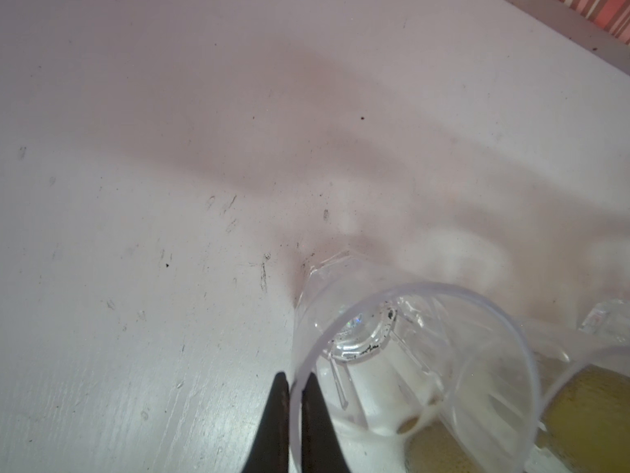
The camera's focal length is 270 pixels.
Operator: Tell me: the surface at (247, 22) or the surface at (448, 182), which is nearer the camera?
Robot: The surface at (247, 22).
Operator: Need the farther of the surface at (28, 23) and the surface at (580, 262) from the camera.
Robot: The surface at (580, 262).
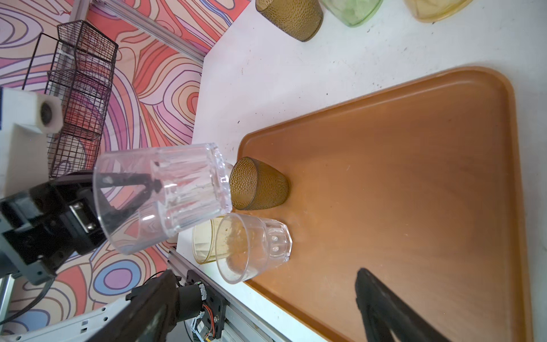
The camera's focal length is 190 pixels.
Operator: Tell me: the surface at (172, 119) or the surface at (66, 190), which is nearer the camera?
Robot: The surface at (66, 190).
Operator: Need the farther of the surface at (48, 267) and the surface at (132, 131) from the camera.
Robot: The surface at (132, 131).
